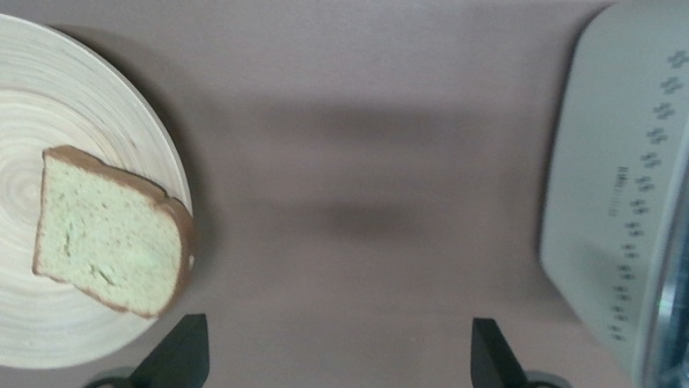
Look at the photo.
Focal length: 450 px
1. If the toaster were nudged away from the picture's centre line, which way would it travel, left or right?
right
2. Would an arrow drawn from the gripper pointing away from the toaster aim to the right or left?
left
